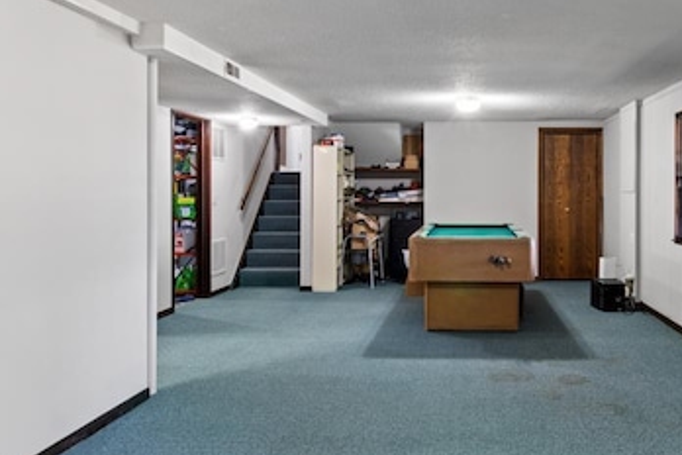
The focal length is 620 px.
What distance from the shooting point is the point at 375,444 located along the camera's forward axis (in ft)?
10.1

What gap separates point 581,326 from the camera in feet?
17.6

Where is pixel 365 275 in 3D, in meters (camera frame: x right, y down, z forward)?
(0.39, 0.68, 8.86)

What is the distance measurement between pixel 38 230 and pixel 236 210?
5.41 meters

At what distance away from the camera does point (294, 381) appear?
4.19 m

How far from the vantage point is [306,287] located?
317 inches

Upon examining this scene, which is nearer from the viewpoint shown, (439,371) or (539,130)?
(439,371)

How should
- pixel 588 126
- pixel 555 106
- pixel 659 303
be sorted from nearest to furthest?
pixel 659 303
pixel 555 106
pixel 588 126

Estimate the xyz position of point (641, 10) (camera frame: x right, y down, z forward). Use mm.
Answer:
(1582, -1147, 3003)

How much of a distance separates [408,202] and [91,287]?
6120mm

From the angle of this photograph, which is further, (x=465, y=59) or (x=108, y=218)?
(x=465, y=59)

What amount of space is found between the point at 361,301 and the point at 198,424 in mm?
3793

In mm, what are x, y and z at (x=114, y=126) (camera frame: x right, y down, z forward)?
(-1195, -554, 3629)

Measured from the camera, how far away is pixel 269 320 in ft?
20.4

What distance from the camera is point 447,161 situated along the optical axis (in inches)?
337

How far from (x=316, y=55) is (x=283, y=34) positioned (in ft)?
2.03

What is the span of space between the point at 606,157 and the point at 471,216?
203 centimetres

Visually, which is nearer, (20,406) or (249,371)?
(20,406)

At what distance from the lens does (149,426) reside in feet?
11.7

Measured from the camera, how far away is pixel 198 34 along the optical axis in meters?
3.99

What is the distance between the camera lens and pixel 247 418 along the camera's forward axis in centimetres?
356

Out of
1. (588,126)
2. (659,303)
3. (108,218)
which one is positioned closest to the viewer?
(108,218)

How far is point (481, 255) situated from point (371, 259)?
10.5 ft
